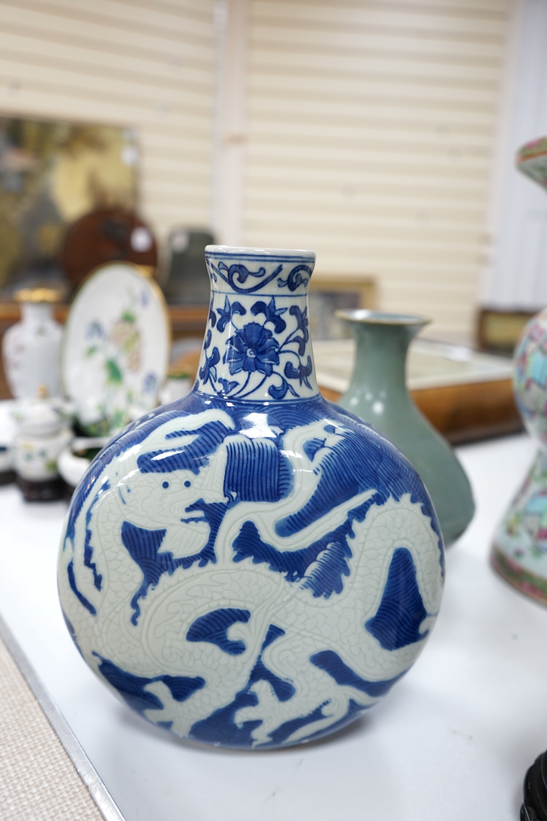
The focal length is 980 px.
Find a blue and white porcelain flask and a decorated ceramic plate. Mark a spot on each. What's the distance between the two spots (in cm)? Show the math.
Blue and white porcelain flask: pixel (251, 537), depth: about 57.1 cm
Decorated ceramic plate: pixel (115, 347), depth: about 110.1 cm
Gap in the image plane: about 22.0 cm
Depth gap = 110.1 - 57.1 = 53.0 cm
Straight-line distance = sqrt(gap in the image plane^2 + depth gap^2) = sqrt(22.0^2 + 53.0^2) = 57.4 cm
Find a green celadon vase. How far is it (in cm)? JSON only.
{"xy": [402, 413], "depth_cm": 82.0}
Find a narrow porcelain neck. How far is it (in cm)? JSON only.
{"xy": [258, 326], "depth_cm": 60.5}
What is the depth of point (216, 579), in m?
0.57
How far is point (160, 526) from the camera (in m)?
0.58
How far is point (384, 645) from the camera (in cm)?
60.3
